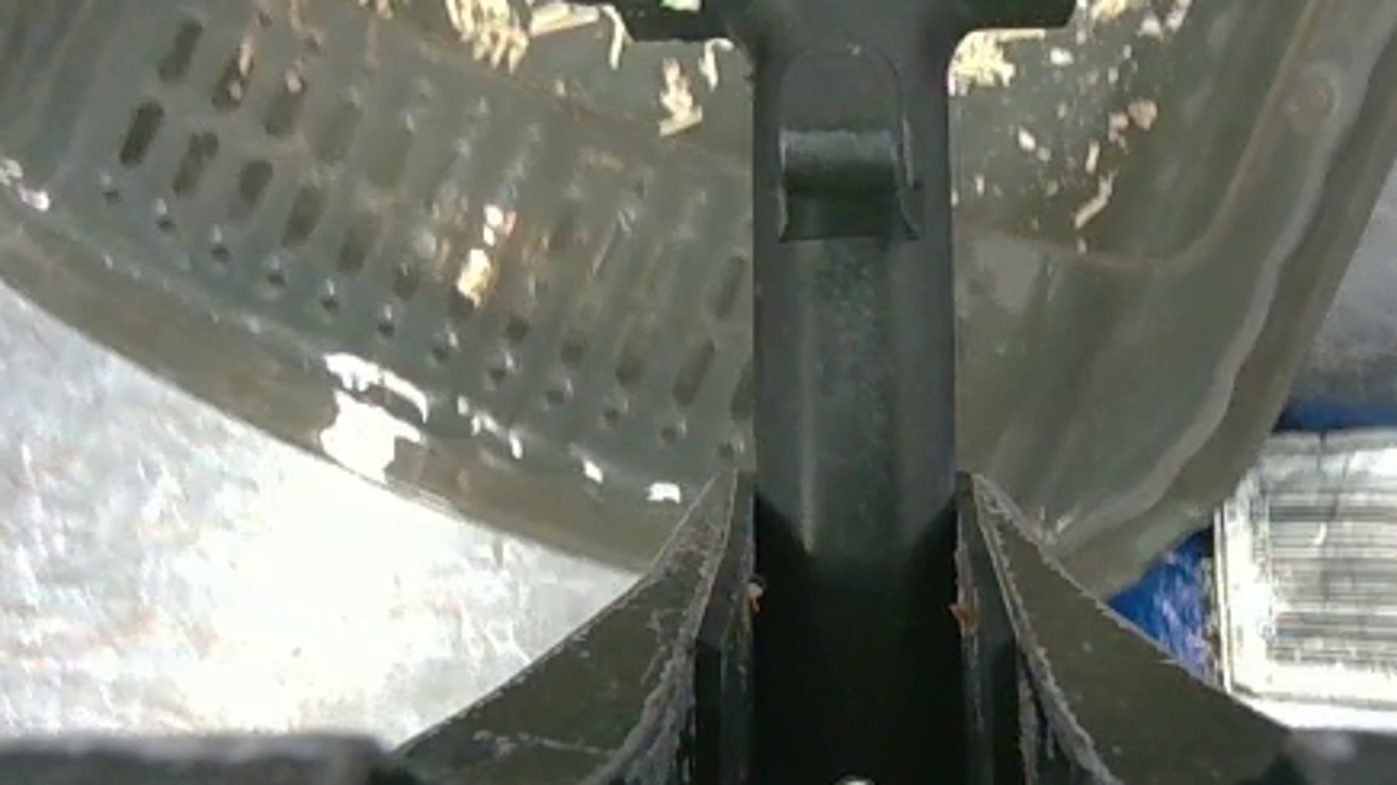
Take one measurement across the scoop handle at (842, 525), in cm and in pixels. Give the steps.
Physical size ~ 2.1 cm
Opposite edges: (757, 525), (953, 525)
Apparent size = 953 - 757 = 196 px
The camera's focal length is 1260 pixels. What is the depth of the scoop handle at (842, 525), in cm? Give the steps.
Depth = focal length * physical size / apparent size = 1260 * 2.1 / 196 = 13.5 cm
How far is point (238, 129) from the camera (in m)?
0.208
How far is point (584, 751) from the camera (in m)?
0.076
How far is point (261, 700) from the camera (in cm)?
27.8
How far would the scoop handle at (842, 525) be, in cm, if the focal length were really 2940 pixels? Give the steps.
Depth = focal length * physical size / apparent size = 2940 * 2.1 / 196 = 31.5 cm
